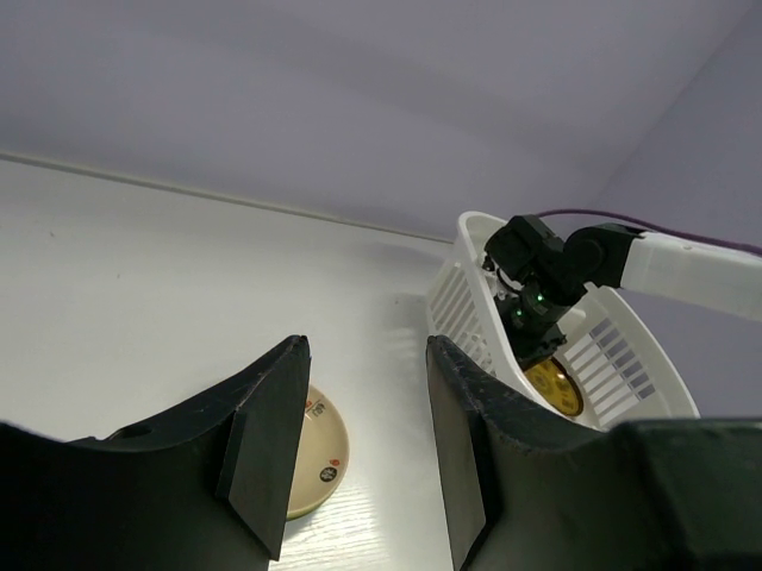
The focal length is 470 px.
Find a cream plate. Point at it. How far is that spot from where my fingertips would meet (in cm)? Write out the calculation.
Where the fingertips would meet: at (366, 343), depth ≈ 14.9 cm
Cream plate: at (324, 440), depth ≈ 46.8 cm
Forward = object depth - fingertip depth = 46.8 - 14.9 = 31.9 cm
Right of the fingertips ≈ -5.4 cm
Down from the fingertips ≈ 13.3 cm
Straight-line distance = √(forward² + right² + down²) = √(31.9² + (-5.4)² + 13.3²) = 35.0 cm
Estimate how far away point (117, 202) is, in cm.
60.8
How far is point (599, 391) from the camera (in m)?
0.698
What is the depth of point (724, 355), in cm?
76.5
